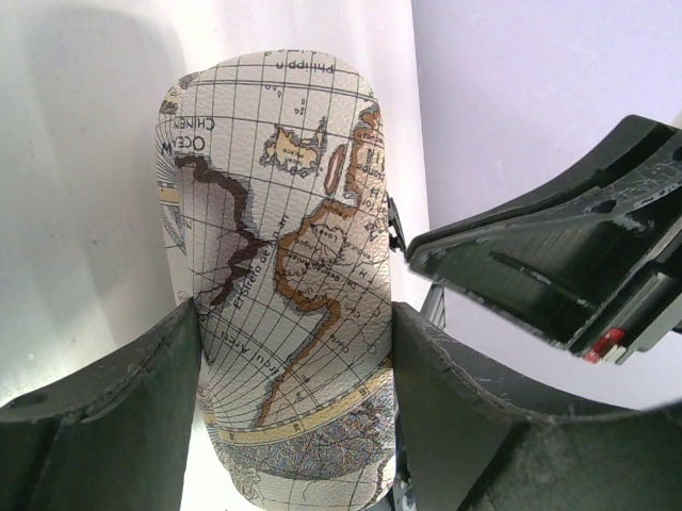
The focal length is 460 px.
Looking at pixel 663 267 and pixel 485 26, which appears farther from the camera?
pixel 485 26

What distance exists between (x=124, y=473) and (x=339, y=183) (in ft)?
0.269

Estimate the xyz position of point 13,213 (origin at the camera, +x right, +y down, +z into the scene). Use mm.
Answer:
(-89, -12, 118)

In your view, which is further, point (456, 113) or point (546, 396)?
point (456, 113)

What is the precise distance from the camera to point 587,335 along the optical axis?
209 millimetres

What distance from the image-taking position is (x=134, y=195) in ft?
0.523

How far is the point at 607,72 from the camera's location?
2.061 feet

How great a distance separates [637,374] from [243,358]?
0.792 m

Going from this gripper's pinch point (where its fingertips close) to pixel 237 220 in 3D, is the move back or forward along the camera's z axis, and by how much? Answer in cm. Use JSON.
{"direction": "back", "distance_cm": 2.7}

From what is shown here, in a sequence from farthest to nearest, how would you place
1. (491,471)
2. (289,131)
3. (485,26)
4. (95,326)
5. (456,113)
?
(456,113) → (485,26) → (95,326) → (289,131) → (491,471)

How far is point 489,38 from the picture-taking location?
65.5 cm

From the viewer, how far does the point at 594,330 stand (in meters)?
0.207

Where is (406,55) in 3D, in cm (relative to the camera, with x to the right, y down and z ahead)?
(8.3, -25.8, 60.2)

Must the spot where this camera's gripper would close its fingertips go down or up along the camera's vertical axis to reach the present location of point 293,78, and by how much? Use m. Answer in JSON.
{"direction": "up", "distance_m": 0.064}

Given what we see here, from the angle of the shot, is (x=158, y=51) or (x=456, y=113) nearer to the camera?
(x=158, y=51)

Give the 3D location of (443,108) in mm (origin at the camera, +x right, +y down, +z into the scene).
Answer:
(152, -221, 703)

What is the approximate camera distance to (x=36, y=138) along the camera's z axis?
0.124m

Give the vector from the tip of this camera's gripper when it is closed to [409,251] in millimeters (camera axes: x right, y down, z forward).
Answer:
(46, -20, 68)

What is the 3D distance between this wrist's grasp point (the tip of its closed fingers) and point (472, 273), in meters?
0.098

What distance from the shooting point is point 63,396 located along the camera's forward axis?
73mm

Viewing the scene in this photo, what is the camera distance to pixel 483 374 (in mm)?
89

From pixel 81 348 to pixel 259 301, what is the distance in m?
0.062

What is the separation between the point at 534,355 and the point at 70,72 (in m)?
0.801

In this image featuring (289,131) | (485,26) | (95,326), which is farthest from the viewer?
(485,26)

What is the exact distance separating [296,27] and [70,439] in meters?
0.286

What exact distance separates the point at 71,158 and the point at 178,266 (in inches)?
1.87

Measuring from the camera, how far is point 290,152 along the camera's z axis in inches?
4.69
